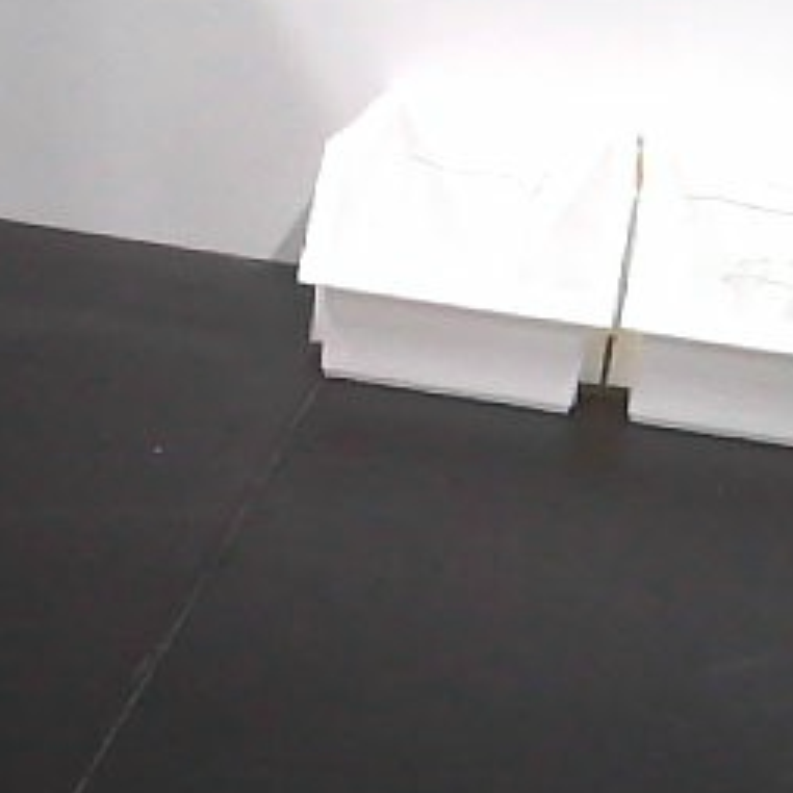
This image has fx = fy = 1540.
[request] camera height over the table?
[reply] The camera is at 26.4 centimeters.
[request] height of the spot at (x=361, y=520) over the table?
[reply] It's 0.0 centimeters up.
